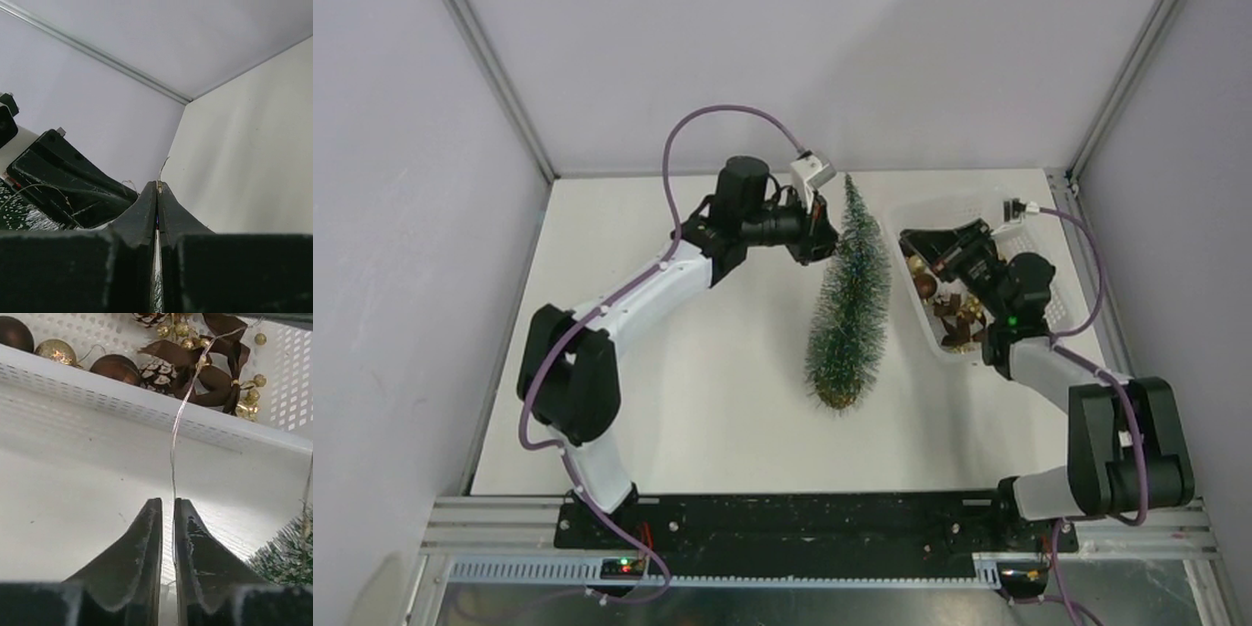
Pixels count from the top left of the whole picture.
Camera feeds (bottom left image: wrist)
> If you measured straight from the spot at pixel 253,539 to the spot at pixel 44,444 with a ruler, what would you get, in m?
0.210 m.
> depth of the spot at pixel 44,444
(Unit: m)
0.385 m.
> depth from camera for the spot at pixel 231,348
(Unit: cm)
45.2 cm.
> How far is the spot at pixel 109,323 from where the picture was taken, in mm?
440 mm.
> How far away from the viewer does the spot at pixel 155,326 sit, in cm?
44.4 cm.
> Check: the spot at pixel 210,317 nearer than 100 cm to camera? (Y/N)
Y.
